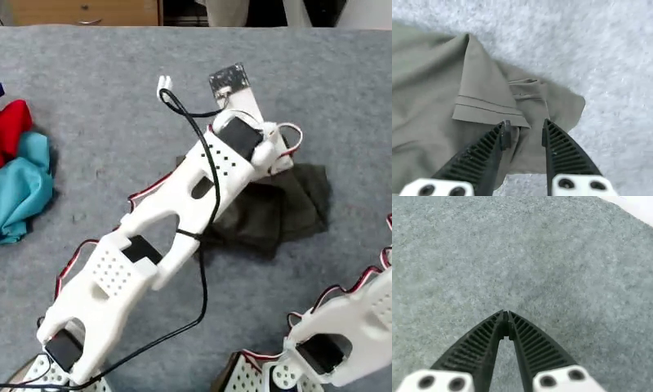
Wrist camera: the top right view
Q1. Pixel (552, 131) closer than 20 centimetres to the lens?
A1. Yes

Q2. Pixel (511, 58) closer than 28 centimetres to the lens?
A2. Yes

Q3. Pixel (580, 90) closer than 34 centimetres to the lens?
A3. Yes

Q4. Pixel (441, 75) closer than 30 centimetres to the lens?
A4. Yes

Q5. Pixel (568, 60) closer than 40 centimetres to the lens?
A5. Yes

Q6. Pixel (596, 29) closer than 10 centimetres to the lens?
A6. No

